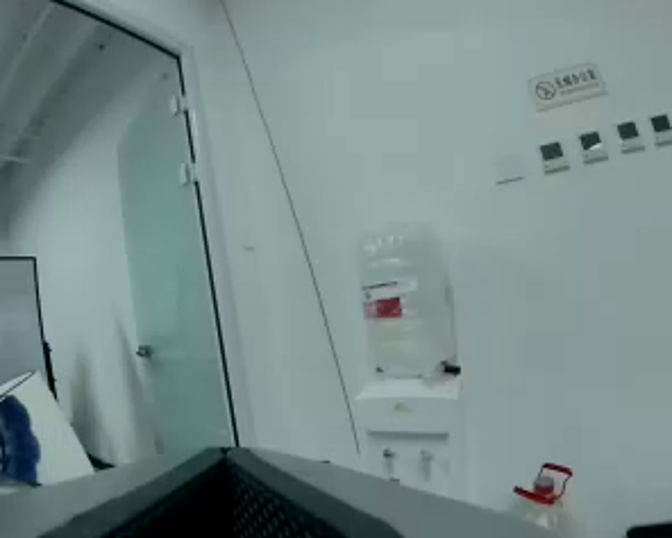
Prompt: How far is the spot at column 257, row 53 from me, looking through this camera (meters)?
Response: ~1.46 m

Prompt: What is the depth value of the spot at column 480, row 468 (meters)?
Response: ~1.16 m

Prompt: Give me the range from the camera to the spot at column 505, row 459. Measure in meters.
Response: ~1.13 m

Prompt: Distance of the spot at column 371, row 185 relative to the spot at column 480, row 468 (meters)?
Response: ~1.10 m

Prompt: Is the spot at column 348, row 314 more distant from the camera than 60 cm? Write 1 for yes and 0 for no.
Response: 1

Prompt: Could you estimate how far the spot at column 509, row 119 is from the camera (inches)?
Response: ~44 in

